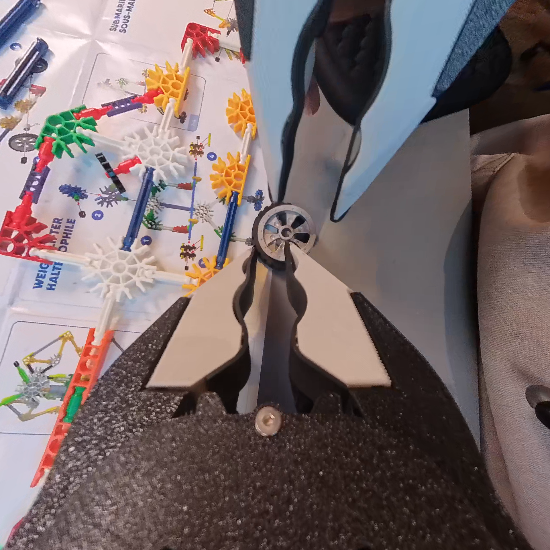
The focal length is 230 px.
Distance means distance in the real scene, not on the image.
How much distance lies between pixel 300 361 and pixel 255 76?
0.115 m

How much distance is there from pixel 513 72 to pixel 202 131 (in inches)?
78.15

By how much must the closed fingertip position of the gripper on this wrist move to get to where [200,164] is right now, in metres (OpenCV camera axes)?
(-0.052, -0.063, 0.009)

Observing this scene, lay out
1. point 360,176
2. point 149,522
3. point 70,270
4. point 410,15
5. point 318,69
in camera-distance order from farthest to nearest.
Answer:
point 318,69
point 70,270
point 360,176
point 410,15
point 149,522

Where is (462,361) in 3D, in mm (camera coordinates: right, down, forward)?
(133, 62, 164)

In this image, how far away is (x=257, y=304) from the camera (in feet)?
0.493

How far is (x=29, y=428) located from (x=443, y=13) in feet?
0.811

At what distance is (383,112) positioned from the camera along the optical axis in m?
0.092

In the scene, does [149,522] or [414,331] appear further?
[414,331]

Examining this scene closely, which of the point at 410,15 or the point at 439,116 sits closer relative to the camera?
the point at 410,15

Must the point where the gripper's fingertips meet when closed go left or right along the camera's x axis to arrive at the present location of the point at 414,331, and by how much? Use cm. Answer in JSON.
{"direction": "right", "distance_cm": 9.9}

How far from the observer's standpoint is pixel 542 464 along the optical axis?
121mm

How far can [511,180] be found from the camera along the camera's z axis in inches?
6.62

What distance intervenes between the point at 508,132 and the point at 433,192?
0.498 ft

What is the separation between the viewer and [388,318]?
0.162 meters

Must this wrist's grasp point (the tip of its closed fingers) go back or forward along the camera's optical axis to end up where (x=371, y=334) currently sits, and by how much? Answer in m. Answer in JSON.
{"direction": "back", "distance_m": 0.074}

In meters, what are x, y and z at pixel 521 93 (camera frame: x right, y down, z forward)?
(0.318, -0.234, 0.298)

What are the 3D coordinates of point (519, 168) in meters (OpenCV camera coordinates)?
(0.185, -0.081, 0.175)

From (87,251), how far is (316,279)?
0.452 ft

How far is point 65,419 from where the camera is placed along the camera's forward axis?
0.116 metres

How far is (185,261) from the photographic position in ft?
0.486

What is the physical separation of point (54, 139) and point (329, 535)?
0.668 ft

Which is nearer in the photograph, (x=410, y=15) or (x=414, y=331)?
(x=410, y=15)

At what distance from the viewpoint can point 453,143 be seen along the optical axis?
0.650 ft

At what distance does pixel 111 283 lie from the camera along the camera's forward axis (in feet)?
0.424

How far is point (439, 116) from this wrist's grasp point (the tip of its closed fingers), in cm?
19.1

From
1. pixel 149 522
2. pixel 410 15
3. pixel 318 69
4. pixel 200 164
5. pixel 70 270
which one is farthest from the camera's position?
pixel 318 69
